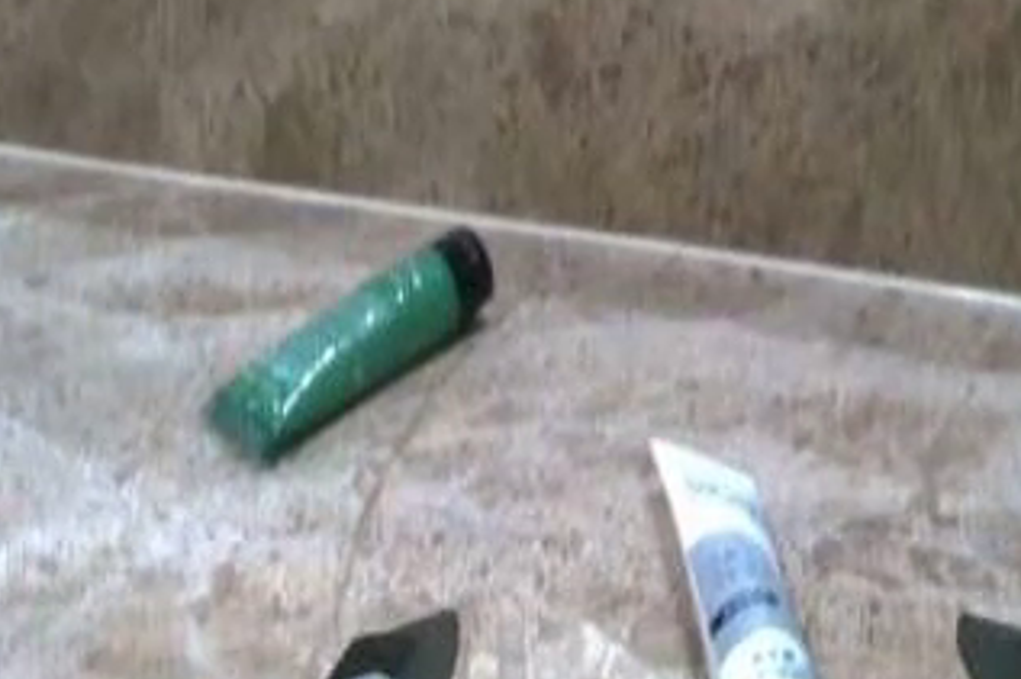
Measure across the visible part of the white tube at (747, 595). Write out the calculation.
True size ≈ 2.2 cm
Edge pixels: (692, 608), (786, 586)
Size in the image = √((786 − 692)² + (608 − 586)²) = 97 px
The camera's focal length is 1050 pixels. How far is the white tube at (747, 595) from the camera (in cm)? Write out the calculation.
Distance = focal length × true size ÷ size in the image = 1050 × 2.2 ÷ 97 = 23.8 cm
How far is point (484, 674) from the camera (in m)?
0.251
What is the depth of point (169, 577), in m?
0.277
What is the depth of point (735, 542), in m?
0.262
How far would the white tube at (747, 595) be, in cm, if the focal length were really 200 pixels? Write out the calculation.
Distance = focal length × true size ÷ size in the image = 200 × 2.2 ÷ 97 = 4.5 cm
